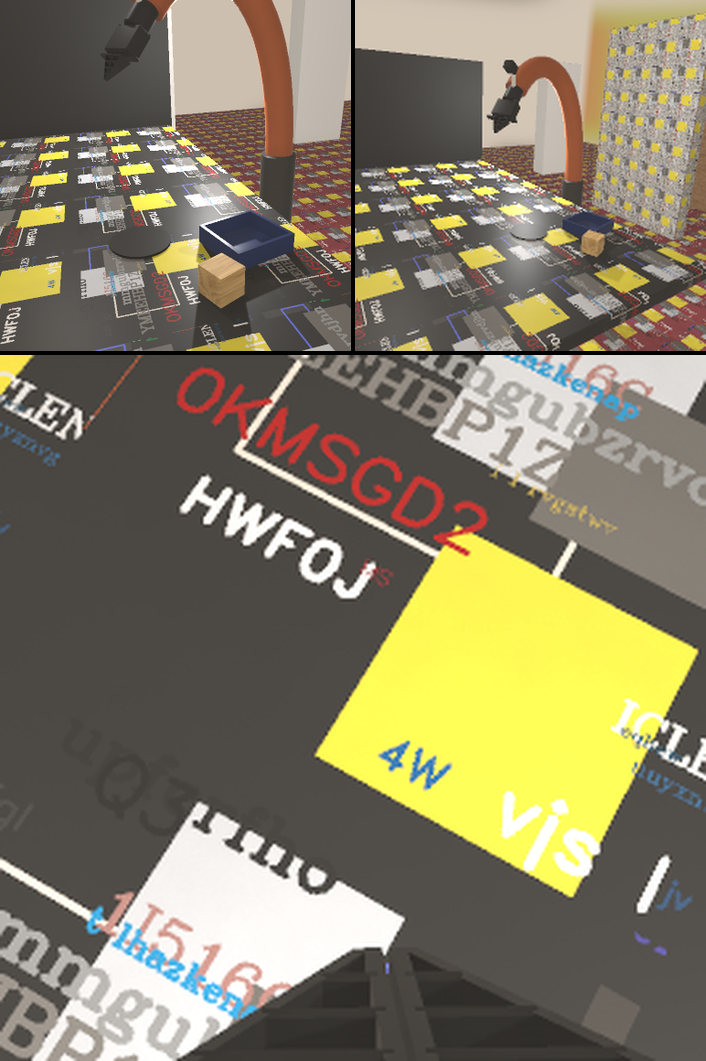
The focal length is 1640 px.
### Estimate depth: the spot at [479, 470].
19.0 inches.

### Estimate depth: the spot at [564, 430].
19.3 inches.

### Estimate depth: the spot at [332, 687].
17.8 inches.

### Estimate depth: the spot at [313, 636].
18.0 inches.

